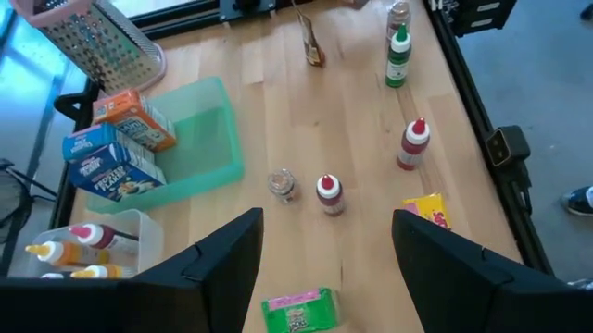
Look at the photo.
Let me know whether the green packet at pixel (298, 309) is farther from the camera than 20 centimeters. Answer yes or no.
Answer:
yes
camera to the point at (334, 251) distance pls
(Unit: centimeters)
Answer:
~43.5 centimeters
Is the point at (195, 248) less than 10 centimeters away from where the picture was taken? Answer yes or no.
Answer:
yes
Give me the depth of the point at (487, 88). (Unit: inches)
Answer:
~54.3 inches
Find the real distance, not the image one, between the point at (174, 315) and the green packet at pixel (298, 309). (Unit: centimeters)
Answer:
~27.6 centimeters
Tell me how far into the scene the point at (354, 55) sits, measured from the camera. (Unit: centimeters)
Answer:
~56.7 centimeters
